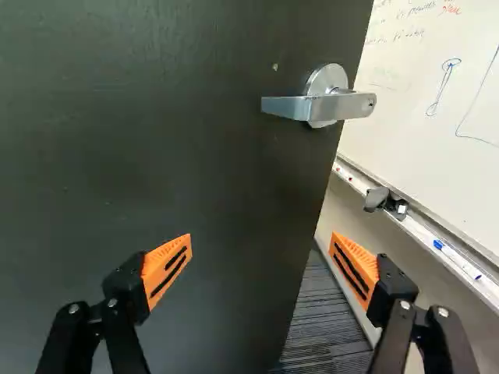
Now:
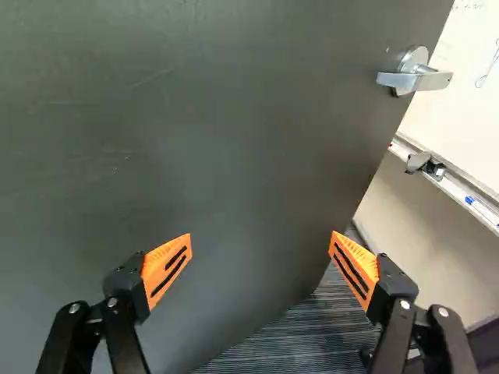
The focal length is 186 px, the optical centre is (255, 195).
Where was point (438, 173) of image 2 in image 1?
[400, 210]
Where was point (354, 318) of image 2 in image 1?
out of view
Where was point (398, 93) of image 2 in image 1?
[314, 126]
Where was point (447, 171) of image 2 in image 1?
[410, 208]
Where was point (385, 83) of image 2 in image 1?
[274, 113]
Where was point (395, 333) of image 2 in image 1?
on the gripper
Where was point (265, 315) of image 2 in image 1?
out of view
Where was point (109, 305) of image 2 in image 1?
on the gripper
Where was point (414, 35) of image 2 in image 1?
[318, 48]
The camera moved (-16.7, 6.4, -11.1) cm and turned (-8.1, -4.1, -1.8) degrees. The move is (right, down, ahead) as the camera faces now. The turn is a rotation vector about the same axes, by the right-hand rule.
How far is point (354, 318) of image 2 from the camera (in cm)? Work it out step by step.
Match in image 1: out of view, so can't triangulate
Estimated depth: about 91.3 cm
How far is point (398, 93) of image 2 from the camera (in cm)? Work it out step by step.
Match in image 1: (314, 126)
Lens distortion: small
Without the rotation = (314, 126) rotated by (8.1, 4.1, 1.8) degrees = (336, 94)
Disparity in x = 336 - 398 = -62 px
Pixels from centre = 336 - 255 = 81 px
Depth = (focal length * move right - pixels from centre * move ahead) / disparity = (186 * (-16.7) - 81 * (-11.1)) / (-62) = (-3106.2 - (-899.1)) / (-62) = -2207.1 / (-62) = 35.6 cm
